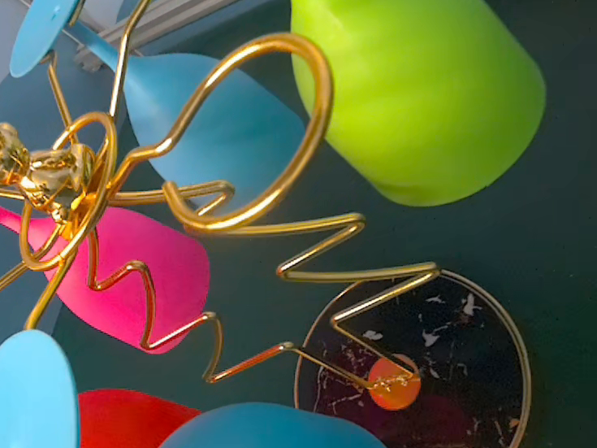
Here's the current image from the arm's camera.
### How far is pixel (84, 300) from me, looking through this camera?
Approx. 29.7 cm

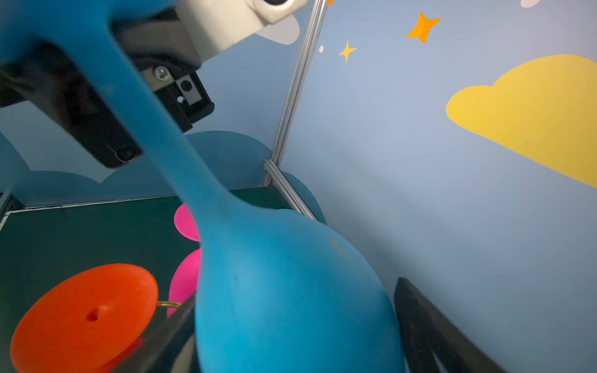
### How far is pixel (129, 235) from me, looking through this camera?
Approx. 53.2 cm

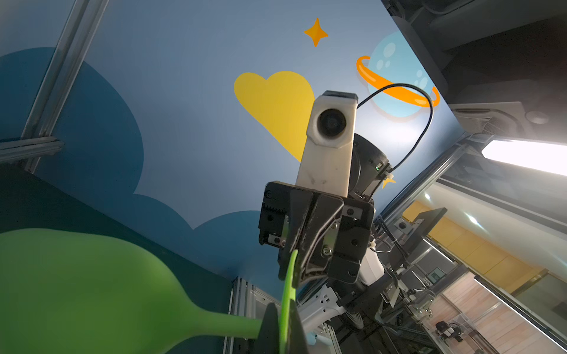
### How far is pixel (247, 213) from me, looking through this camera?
Approx. 72.2 cm

